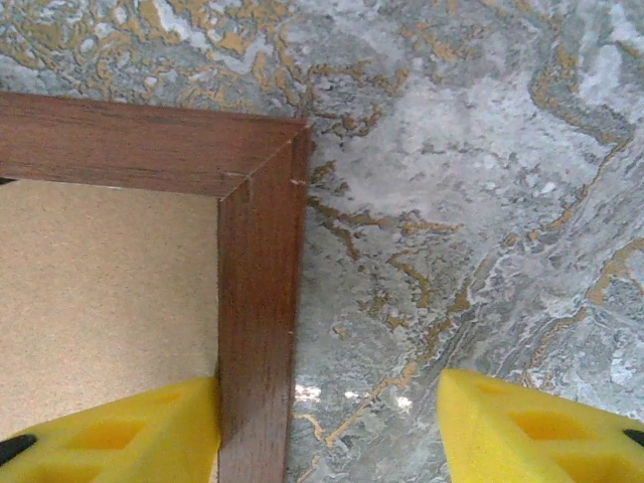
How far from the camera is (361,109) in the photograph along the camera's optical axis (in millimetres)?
81

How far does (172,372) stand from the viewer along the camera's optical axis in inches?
3.68

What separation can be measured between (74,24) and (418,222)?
8.1cm

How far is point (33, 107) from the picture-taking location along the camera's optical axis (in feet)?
0.249

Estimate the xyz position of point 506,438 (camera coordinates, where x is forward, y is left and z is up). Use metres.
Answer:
(0.061, -0.029, -0.031)

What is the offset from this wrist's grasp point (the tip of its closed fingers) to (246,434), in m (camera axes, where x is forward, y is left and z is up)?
(0.004, 0.020, -0.012)

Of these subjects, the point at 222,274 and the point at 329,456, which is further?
the point at 329,456

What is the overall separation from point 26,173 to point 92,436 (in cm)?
4.9

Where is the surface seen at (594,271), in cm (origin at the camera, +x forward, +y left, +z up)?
(9.0, -6.3, -0.7)

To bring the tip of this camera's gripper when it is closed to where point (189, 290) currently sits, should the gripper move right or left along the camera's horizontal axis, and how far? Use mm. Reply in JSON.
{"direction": "left", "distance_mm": 30}

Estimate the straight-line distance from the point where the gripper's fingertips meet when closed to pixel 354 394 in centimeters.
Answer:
1.2

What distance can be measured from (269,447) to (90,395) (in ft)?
0.152

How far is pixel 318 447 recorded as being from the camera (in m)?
0.107

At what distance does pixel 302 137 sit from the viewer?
7.3cm

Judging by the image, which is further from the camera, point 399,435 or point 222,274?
point 399,435

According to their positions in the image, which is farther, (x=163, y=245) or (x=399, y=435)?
(x=399, y=435)

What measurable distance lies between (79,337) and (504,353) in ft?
0.336

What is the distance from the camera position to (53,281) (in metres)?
0.086

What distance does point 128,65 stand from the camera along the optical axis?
7.9 cm

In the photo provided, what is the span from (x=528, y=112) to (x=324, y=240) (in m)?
0.051

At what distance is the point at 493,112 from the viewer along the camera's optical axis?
80mm

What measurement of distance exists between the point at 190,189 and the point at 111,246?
0.086ft

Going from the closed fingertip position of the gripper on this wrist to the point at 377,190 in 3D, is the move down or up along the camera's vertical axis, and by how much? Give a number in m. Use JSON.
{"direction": "up", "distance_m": 0.047}

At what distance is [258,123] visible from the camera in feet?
0.243

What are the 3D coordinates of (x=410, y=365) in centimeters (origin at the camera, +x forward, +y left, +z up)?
(9.9, -2.2, -3.1)
